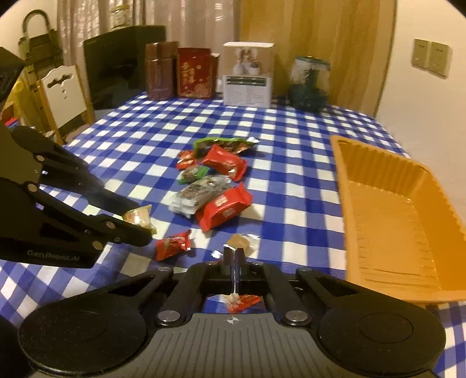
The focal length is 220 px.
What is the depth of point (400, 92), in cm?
44.9
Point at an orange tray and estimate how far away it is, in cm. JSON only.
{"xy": [405, 240], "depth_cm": 23.3}
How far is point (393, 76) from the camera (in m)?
0.466
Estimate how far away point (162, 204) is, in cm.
28.0
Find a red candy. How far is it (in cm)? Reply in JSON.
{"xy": [225, 162], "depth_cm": 31.5}
